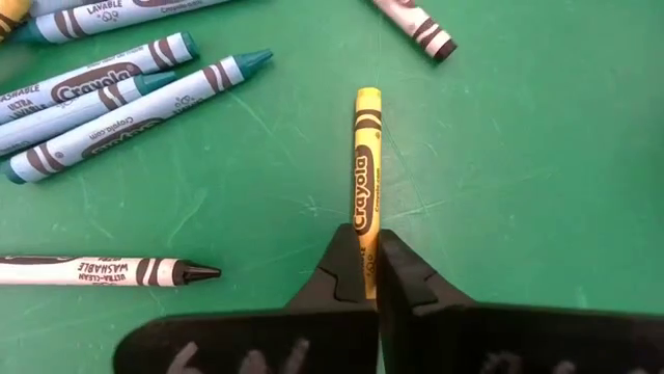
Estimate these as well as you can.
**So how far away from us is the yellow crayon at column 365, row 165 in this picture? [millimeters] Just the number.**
100

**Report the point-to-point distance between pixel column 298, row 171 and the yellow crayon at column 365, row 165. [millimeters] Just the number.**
20

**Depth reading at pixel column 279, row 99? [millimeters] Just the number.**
101

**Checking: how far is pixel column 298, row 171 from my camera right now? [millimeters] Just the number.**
99

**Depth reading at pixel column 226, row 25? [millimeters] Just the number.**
107

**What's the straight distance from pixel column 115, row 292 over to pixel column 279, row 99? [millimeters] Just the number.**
72

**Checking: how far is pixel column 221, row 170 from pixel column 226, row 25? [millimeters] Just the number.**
48

